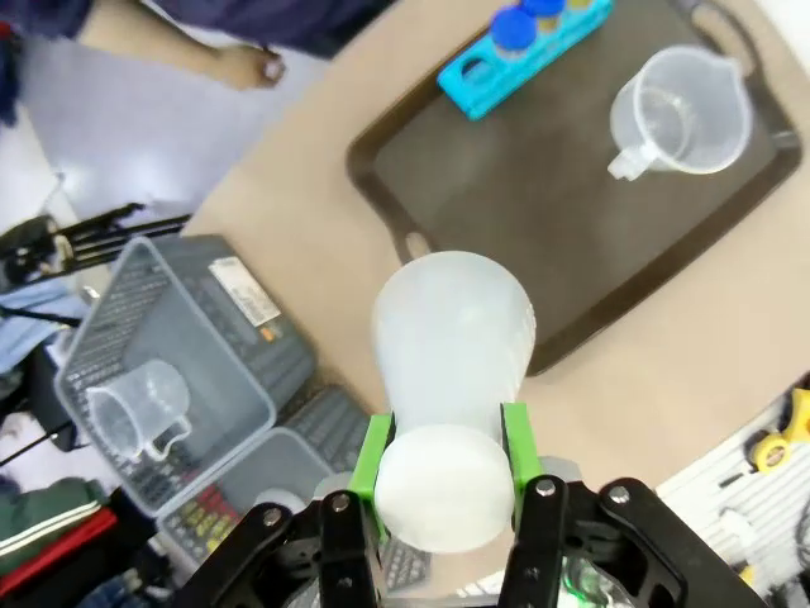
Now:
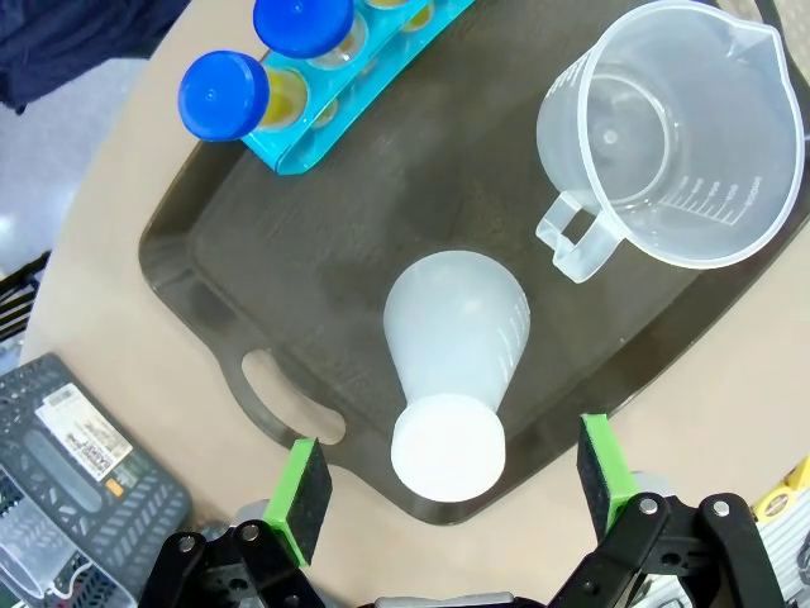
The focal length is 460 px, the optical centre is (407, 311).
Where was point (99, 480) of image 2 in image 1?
[255, 326]
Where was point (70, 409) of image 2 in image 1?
[235, 273]
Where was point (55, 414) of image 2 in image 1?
[223, 273]
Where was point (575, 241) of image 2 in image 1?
[627, 185]
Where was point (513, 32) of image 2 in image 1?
[600, 59]
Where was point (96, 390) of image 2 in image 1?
[255, 267]
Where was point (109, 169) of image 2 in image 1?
[317, 99]
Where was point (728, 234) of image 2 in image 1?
[707, 165]
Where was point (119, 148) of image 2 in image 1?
[329, 87]
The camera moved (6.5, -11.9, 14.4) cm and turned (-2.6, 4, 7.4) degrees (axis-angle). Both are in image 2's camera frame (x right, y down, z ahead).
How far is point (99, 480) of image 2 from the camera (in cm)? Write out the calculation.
Same point in image 1: (255, 326)
Lens distortion: too large to triangulate
Depth ≈ 29.3 cm
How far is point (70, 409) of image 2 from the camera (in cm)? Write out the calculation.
Same point in image 1: (235, 273)
Lens distortion: too large to triangulate
Depth ≈ 31.3 cm
